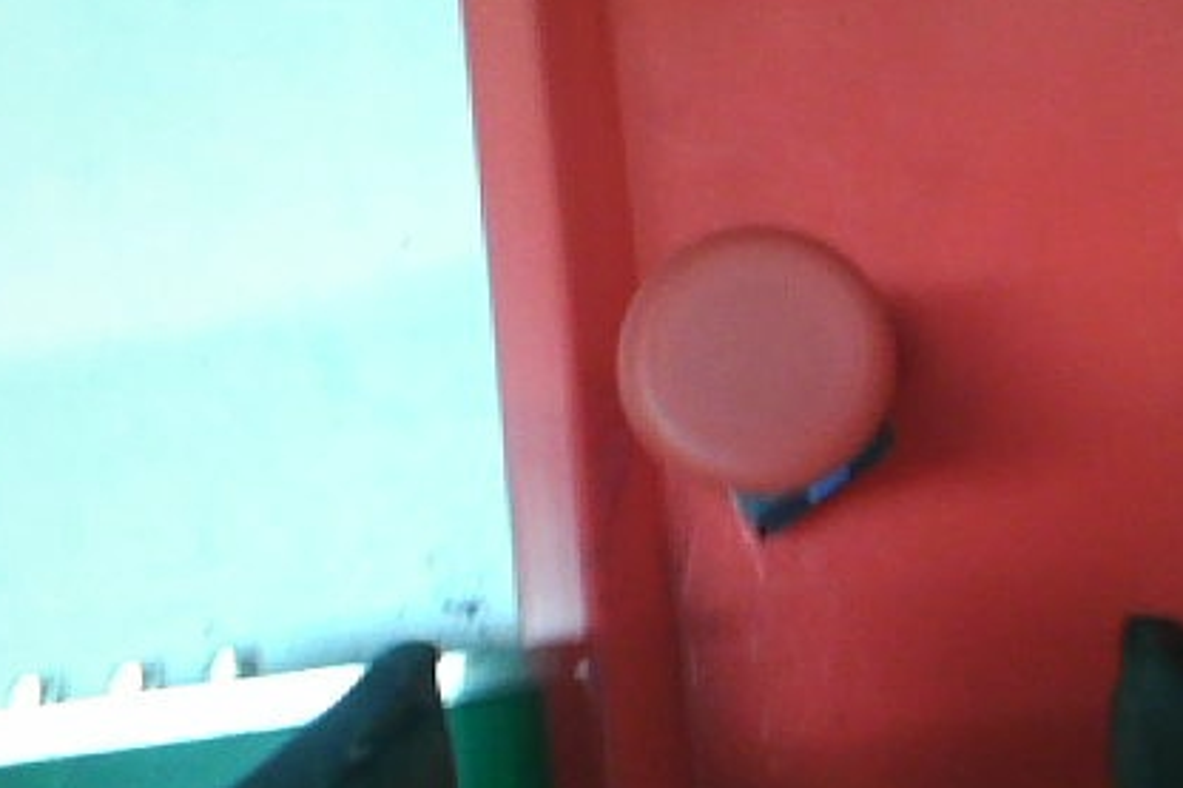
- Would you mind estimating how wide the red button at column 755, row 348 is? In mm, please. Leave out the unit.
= 37
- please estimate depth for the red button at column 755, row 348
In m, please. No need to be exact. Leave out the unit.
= 0.19
